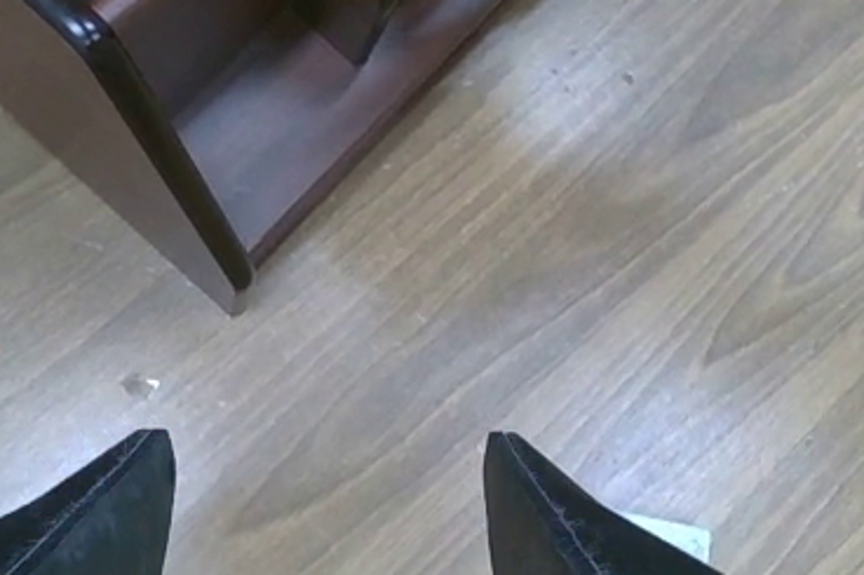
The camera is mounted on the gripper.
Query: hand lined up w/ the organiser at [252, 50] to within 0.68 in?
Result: No.
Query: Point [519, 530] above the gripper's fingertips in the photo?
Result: No.
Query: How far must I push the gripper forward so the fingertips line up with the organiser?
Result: 6.4 in.
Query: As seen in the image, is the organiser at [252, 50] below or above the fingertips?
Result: Above.
